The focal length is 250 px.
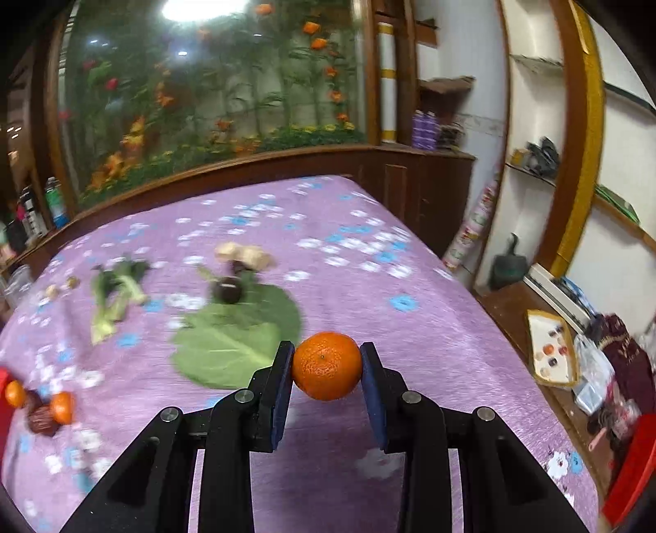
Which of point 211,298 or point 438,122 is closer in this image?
point 211,298

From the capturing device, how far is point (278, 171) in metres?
1.13

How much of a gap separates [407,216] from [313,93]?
845mm

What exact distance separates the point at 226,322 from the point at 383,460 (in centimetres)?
16.8

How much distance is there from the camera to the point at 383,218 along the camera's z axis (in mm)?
363

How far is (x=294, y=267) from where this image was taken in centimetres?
29.0

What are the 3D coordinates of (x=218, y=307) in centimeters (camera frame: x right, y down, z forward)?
(-10.1, 2.4, 22.7)

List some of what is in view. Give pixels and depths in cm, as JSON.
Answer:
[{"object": "large green leaf", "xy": [242, 332], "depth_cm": 20.3}, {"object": "orange", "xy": [327, 366], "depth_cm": 10.0}, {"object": "purple flowered cloth", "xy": [431, 328], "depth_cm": 19.9}, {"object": "dark round fruit", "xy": [228, 289], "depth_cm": 23.3}]

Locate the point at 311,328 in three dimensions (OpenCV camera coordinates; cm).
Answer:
(-1.1, 3.9, 21.5)

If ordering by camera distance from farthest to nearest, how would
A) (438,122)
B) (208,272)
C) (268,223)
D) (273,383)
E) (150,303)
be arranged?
(438,122) > (268,223) > (208,272) > (150,303) > (273,383)

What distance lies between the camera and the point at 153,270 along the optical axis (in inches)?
12.07

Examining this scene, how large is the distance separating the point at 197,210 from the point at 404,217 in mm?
1137

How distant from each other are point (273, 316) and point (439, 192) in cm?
132.9

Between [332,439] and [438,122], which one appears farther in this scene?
[438,122]

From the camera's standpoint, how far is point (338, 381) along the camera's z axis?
0.10 m

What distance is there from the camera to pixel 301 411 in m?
0.15

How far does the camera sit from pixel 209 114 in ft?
3.08

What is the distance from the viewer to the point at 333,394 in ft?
0.33
